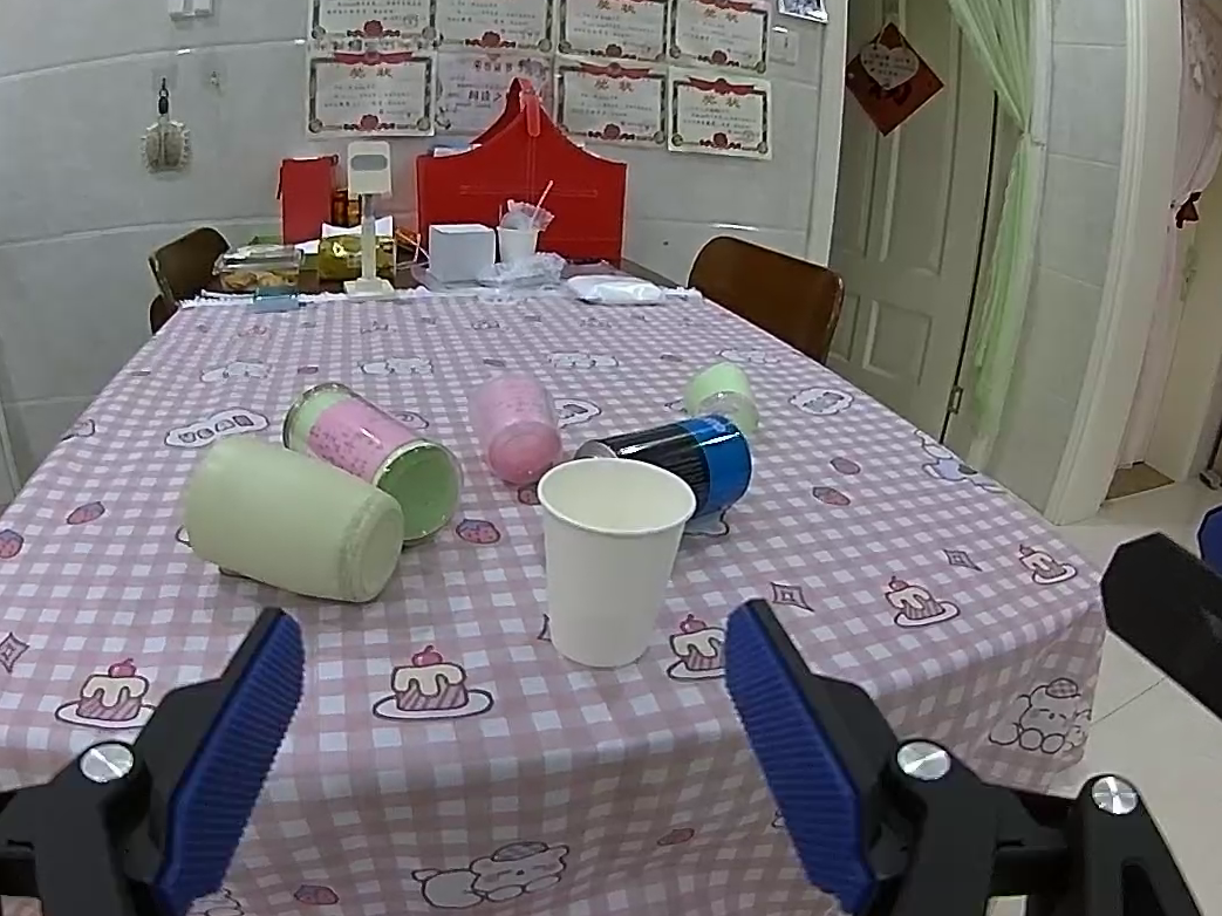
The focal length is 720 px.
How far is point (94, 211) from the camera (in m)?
1.38
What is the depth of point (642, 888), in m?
0.37
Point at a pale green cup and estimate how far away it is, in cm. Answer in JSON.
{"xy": [272, 514], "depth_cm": 35.8}
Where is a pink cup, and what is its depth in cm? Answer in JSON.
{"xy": [513, 414], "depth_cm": 51.6}
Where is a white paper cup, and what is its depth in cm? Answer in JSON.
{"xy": [650, 504], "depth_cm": 34.8}
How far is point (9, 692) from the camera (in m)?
0.28
